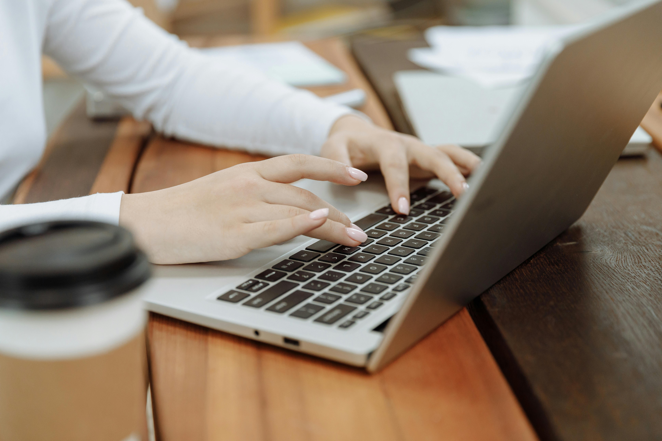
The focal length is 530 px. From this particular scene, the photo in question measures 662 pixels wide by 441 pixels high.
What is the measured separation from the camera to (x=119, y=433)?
265 mm

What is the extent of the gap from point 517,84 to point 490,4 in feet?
2.77

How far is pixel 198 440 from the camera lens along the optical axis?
300 mm

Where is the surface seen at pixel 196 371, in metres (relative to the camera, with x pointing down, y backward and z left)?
(0.10, -0.35, 0.09)

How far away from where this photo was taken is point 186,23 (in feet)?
8.21

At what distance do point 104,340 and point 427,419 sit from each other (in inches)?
7.4

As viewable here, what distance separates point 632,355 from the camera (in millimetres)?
355

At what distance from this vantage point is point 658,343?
367mm

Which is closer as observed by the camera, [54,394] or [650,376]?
[54,394]

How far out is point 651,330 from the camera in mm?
380

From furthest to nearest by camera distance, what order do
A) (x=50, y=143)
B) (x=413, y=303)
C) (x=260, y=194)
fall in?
(x=50, y=143) > (x=260, y=194) > (x=413, y=303)

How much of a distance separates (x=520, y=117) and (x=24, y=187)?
0.60m

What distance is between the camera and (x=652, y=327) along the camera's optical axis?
38 centimetres

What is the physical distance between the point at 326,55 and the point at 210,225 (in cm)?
83

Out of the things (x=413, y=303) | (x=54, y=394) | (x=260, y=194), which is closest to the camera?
(x=54, y=394)

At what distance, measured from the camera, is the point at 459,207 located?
29 centimetres

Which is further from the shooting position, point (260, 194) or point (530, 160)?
point (260, 194)

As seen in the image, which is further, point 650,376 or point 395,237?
point 395,237

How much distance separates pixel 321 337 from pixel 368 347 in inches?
1.2

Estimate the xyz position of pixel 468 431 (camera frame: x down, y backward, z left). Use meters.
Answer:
(0.12, -0.30, -0.08)

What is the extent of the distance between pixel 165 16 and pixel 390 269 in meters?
2.07

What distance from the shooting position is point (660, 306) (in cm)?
41

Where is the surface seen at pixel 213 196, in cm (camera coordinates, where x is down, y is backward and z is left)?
(-2, -46, 10)
